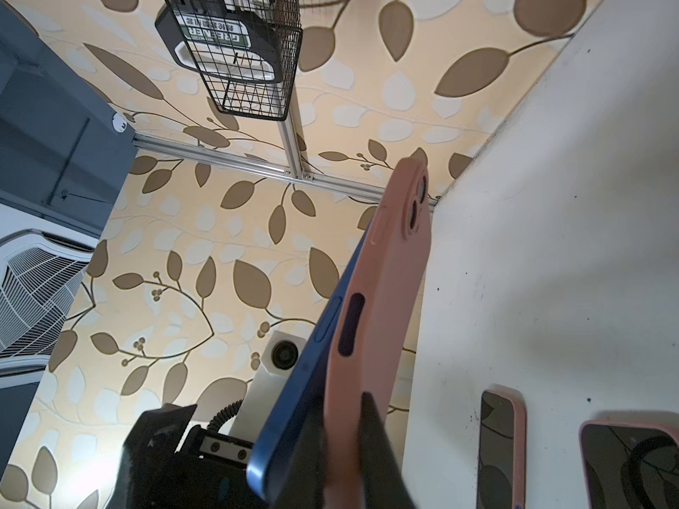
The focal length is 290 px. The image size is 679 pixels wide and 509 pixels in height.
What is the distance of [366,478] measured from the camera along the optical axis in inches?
2.51

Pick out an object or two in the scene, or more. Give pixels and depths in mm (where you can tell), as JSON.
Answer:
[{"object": "blue phone", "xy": [303, 374], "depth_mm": 87}, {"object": "pink phone case", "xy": [379, 309]}]

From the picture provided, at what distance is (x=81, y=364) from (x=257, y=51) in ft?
2.933

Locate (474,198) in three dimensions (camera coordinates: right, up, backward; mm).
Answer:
(257, 101, -539)

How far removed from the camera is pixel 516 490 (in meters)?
0.279

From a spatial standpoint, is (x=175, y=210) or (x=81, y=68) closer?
(x=81, y=68)

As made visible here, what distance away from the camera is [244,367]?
30.51 inches

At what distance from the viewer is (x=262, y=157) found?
85.1 cm

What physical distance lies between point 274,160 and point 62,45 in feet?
1.617

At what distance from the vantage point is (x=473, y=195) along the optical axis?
21.53 inches

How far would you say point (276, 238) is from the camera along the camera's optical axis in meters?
0.858

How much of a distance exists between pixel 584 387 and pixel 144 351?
919 millimetres

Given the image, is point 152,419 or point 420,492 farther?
point 420,492

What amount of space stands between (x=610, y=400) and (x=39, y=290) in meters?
2.670

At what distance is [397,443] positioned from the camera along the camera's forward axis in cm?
72.7

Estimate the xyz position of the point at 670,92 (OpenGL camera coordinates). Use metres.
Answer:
(0.247, 0.114, -0.207)

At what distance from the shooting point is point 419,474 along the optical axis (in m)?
0.547
